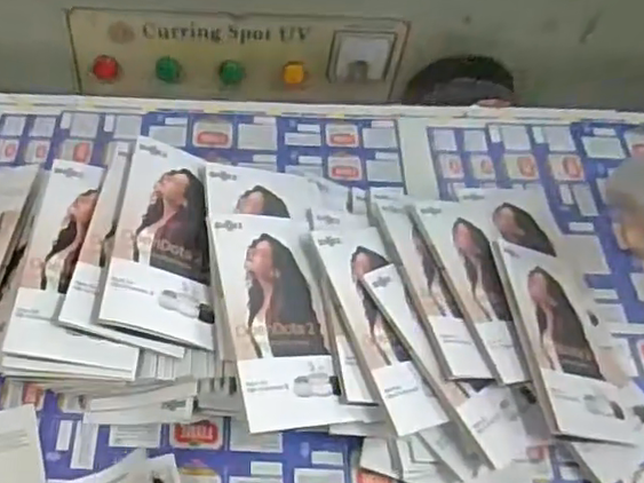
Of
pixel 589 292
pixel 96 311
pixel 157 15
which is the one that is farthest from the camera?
pixel 157 15

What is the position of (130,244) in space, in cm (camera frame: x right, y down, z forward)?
(-15.3, 0.2, 54.3)

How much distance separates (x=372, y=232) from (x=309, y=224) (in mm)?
60

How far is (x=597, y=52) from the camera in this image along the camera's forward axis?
2.798 ft

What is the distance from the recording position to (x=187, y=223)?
0.58m

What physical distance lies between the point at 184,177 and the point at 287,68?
295 millimetres

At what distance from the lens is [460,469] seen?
57.0cm

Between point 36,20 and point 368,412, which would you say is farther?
point 36,20

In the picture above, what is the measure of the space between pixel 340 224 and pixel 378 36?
0.974 ft

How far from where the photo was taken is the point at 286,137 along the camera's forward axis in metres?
0.78

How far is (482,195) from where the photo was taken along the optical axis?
2.411ft

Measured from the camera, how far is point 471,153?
2.639 ft

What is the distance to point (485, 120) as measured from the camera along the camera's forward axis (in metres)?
0.83

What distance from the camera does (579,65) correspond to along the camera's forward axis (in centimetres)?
87.6

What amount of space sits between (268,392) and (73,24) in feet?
1.65

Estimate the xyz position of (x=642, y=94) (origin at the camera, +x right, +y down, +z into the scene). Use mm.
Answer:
(389, -182, 930)

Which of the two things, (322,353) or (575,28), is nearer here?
(322,353)

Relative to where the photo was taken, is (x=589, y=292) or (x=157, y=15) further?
(x=157, y=15)

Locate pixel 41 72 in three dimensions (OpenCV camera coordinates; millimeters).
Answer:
(-340, -205, 807)

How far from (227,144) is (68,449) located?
1.206 feet

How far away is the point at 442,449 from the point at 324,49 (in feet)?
1.55

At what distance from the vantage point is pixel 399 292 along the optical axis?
1.982 ft

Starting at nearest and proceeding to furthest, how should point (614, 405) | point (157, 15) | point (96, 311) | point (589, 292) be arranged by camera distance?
point (96, 311) → point (614, 405) → point (589, 292) → point (157, 15)
